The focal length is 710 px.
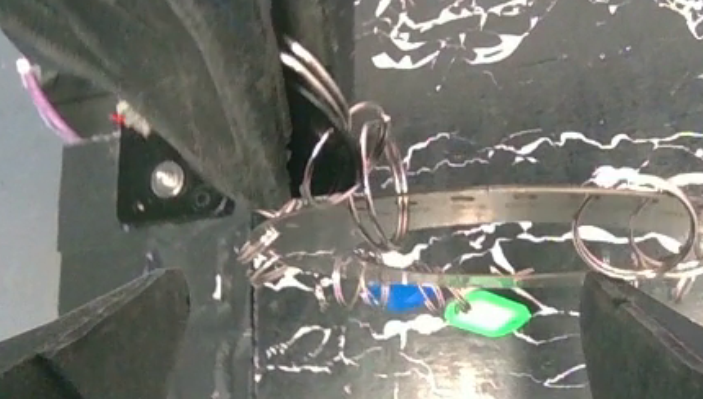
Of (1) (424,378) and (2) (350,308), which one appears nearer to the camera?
(1) (424,378)

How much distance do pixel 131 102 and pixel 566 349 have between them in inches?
9.87

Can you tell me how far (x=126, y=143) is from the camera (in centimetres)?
42.0

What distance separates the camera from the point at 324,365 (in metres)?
0.348

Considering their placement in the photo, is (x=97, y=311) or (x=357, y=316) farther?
(x=357, y=316)

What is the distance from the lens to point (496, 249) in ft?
1.083

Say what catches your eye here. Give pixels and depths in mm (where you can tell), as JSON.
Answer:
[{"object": "flat metal strip", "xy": [505, 205]}, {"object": "green key", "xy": [486, 313], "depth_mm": 323}, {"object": "blue key", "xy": [394, 291], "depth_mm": 341}]

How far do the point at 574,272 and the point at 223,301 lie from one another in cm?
18.2

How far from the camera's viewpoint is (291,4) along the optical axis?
0.292ft

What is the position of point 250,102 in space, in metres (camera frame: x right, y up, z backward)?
(-0.013, 0.012, -0.092)

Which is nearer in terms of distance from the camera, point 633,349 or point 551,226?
point 633,349

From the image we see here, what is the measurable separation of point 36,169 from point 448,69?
0.841 feet

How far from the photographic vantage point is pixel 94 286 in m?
0.407

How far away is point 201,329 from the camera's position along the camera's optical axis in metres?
0.381

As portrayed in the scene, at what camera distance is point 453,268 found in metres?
0.336

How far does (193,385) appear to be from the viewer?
37.5 centimetres

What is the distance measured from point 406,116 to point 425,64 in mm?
29

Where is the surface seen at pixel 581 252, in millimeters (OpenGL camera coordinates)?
(97, -22, -291)
